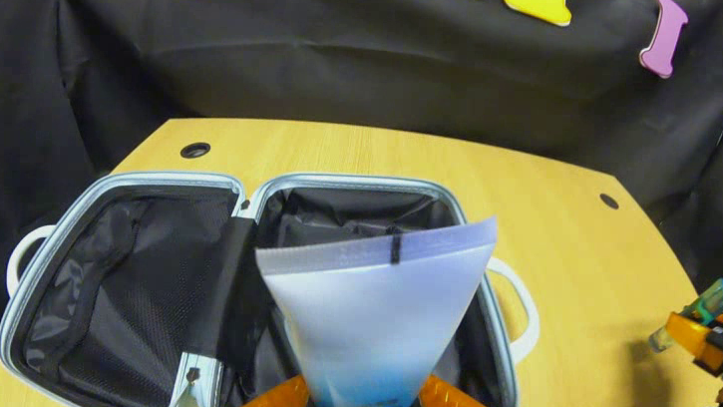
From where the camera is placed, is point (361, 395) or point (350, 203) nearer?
point (361, 395)

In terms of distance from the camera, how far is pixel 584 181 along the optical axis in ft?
1.94

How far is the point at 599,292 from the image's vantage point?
0.34 m

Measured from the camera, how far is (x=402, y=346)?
70mm

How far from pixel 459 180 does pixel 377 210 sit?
20.5 cm

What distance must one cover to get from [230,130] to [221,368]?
515 mm

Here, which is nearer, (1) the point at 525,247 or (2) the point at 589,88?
(1) the point at 525,247

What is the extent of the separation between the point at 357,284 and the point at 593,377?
1.213 feet

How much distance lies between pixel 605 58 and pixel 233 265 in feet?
2.53

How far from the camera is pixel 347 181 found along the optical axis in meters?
0.35

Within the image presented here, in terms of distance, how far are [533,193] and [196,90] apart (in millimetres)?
686

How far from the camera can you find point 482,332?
227 mm

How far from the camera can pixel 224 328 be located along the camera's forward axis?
0.20 metres

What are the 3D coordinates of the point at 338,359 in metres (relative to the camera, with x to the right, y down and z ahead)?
(-0.006, 0.044, 0.071)

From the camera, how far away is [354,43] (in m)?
0.51

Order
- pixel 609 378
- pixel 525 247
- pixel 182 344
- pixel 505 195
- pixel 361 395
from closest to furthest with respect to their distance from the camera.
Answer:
pixel 361 395 → pixel 182 344 → pixel 609 378 → pixel 525 247 → pixel 505 195

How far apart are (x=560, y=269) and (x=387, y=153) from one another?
0.35 meters

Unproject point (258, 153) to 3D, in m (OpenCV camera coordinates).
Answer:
(-0.171, -0.099, 0.512)

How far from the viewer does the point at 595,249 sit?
40.9cm

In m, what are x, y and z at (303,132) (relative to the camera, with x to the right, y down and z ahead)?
(-0.109, -0.155, 0.586)

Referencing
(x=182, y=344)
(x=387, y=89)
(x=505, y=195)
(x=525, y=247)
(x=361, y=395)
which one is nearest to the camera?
(x=361, y=395)

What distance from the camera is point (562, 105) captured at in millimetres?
555

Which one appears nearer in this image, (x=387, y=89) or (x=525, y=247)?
(x=525, y=247)
